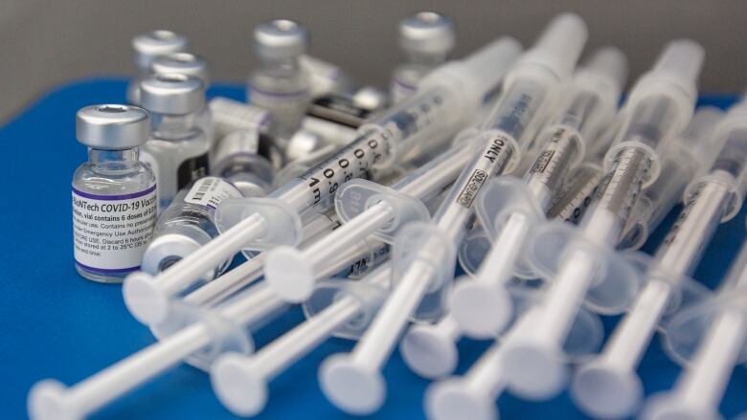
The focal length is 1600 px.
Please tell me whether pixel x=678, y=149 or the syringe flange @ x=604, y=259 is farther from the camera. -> Pixel x=678, y=149, I'd say.
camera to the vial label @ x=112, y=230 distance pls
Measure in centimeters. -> 30.5cm from the camera.
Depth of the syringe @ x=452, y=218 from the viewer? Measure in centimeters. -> 29.5cm from the camera.
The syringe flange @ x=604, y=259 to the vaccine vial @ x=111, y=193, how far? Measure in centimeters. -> Around 9.5cm.
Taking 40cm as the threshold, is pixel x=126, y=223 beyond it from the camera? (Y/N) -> N
